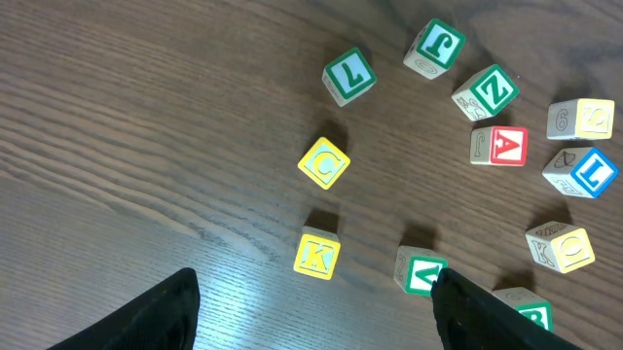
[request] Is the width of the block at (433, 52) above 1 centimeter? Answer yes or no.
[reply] Yes.
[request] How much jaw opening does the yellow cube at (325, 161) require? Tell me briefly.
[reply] Roughly 3.0 centimeters.
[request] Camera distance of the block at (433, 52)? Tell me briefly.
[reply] I'd estimate 24.0 centimeters.
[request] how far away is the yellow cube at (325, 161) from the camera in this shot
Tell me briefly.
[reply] I'd estimate 23.9 centimeters.
